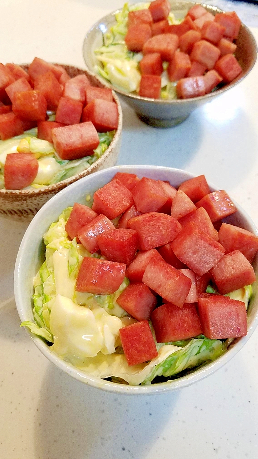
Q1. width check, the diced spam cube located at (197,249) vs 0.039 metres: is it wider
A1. no

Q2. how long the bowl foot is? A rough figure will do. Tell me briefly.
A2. Probably 0.04 metres.

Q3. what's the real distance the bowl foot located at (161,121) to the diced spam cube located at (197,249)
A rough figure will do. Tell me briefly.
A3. The distance is about 0.18 metres.

